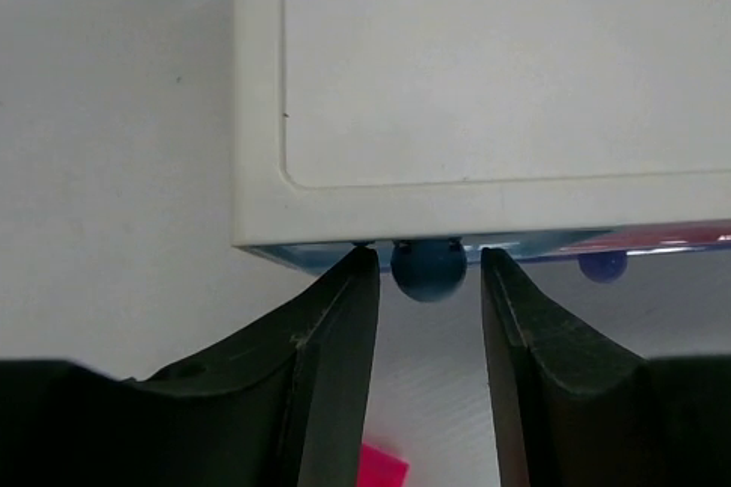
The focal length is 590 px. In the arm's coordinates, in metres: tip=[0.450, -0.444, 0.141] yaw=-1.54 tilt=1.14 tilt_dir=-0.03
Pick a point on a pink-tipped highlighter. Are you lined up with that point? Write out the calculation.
Pink-tipped highlighter: at (382, 472)
Going straight down, the gripper lands at: (428, 258)
Gap right in the image ≈ -0.009 m
Gap up in the image ≈ -0.072 m
Image right, in the arm's axes = (cos(yaw), sin(yaw)) = (cos(-1.54), sin(-1.54)) = (0.031, -1.000)
Image up, in the arm's axes = (-sin(yaw), cos(yaw)) = (1.000, 0.031)
Move = gap right × image right + gap up × image up = -0.009 × (0.031, -1.000) + (-0.072) × (1.000, 0.031) = (-0.072, 0.007) m
Target = tip + move = (0.450, -0.444) + (-0.072, 0.007) = (0.378, -0.437) m
Length of the move = √((-0.072)² + 0.007²) = 0.072 m
Lined up (within 0.02 m)? 0.072 ≥ 0.02, so no
